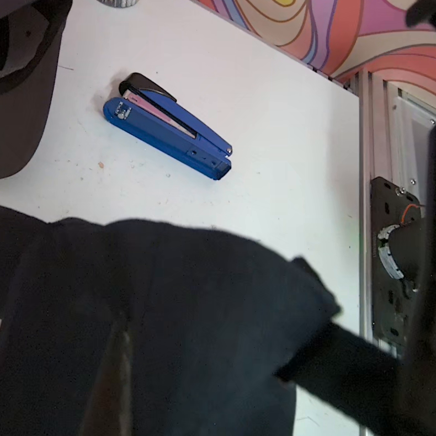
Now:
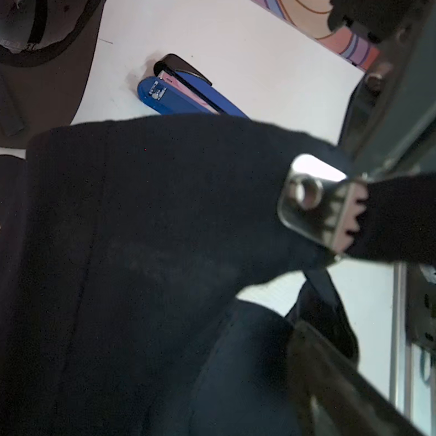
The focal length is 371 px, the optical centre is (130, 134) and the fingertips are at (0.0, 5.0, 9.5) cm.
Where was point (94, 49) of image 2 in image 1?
[54, 76]
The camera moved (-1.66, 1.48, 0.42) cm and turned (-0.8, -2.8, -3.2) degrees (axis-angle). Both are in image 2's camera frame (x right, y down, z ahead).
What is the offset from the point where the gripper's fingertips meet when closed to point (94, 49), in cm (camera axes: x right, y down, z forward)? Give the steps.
Same point in image 1: (54, 76)
Lens distortion: small, but non-square pixels can throw off triangulation
Depth by eye: about 32.9 cm
Right of the camera: about -3.2 cm
Down from the camera: about -7.0 cm
From the fingertips = (right, down, depth) - fingertips = (-3.2, -7.0, 32.9) - (0.0, 5.0, 9.5) = (-3.2, -12.0, 23.4) cm
Between the fingers? no
